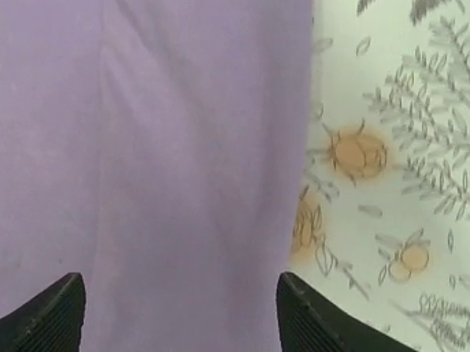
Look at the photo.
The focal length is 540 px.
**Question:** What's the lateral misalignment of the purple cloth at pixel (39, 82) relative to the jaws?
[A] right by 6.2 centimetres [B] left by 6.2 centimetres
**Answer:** B

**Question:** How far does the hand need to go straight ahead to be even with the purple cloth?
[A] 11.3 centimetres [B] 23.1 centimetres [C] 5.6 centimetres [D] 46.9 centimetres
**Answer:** A

